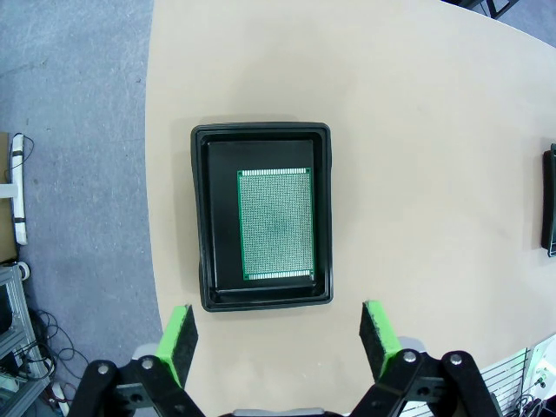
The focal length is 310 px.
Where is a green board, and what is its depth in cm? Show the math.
Location: (274, 197)
Edges: (274, 170), (279, 277)
Size in pixels = √((279 − 274)² + (277 − 170)²) = 107 px
Real size ≈ 11.8 cm
Distance from the camera = focal length × real size ÷ size in pixels = 310 × 11.8 ÷ 107 = 34.2 cm
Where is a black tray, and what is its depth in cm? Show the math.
Location: (224, 149)
Edges: (259, 122), (269, 307)
Size in pixels = √((269 − 259)² + (307 − 122)²) = 185 px
Real size ≈ 19.0 cm
Distance from the camera = focal length × real size ÷ size in pixels = 310 × 19.0 ÷ 185 = 31.8 cm
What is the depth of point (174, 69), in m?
0.311
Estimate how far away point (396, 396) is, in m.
0.075
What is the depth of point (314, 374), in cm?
36.5
